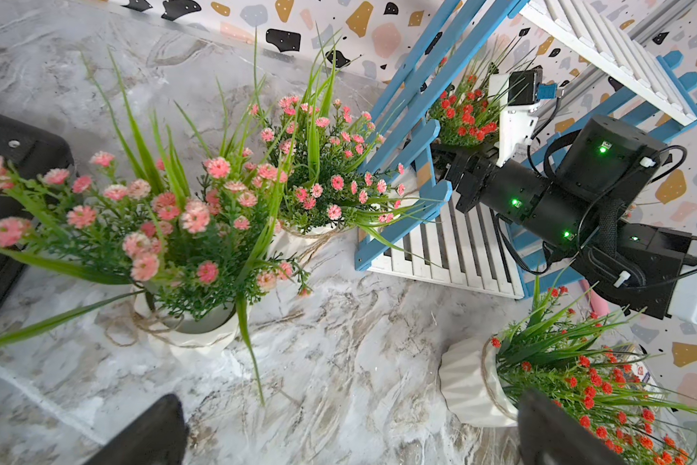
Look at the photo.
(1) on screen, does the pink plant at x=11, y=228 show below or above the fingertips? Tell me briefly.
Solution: In the shot, the pink plant at x=11, y=228 is above the fingertips.
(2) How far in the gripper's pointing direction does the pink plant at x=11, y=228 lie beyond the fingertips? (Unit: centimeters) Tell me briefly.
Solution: 4.7 centimetres from the fingertips.
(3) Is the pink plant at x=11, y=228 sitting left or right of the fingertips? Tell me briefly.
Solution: The pink plant at x=11, y=228? left.
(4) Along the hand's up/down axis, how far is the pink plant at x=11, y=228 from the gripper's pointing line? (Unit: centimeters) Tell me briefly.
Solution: Target offset 2.9 centimetres up.
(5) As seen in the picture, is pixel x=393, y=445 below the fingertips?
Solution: Yes.
